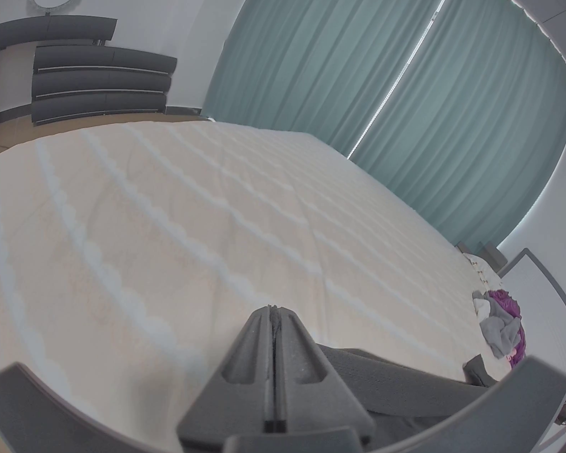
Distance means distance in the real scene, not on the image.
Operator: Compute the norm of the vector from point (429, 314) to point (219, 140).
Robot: 56.3 centimeters.
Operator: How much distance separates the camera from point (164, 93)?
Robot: 131.4 centimeters.
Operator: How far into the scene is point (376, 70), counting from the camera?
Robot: 106.2 centimeters.
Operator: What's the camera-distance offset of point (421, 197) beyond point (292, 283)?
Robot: 106.2 centimeters.
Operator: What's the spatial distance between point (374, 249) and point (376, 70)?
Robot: 153.4 centimeters.
